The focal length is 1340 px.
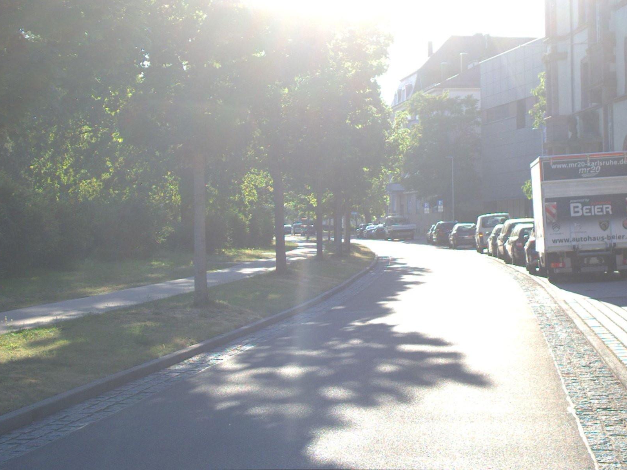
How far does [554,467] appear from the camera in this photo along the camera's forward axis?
835cm

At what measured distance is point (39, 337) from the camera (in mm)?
17007

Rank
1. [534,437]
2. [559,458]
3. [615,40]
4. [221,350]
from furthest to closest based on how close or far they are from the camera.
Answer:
[615,40] > [221,350] > [534,437] > [559,458]

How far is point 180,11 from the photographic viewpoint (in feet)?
78.8

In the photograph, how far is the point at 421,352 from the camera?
15.7 m

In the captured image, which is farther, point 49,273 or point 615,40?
point 615,40

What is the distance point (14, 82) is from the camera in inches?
467

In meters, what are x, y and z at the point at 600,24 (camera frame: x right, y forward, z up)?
(13.29, 62.19, 9.68)

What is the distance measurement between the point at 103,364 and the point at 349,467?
6.71 meters

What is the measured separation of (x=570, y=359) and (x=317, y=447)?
6.61 metres

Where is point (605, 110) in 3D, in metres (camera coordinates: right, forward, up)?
(13.68, 62.80, 5.78)

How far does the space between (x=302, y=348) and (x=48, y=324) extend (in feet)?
15.0

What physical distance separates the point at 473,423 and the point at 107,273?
26.1 m

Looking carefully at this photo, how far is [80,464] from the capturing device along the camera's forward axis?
8887 mm

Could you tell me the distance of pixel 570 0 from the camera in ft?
228

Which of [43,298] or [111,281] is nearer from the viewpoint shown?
[43,298]

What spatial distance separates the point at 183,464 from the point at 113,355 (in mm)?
6891

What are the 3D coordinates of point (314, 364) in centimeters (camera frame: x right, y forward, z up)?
(2, 1484, -142)

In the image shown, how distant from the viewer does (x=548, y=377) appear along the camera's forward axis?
13145mm

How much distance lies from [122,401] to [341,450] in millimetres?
3793

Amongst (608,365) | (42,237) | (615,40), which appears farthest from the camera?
(615,40)

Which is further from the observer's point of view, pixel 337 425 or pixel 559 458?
pixel 337 425

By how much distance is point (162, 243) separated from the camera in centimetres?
4609
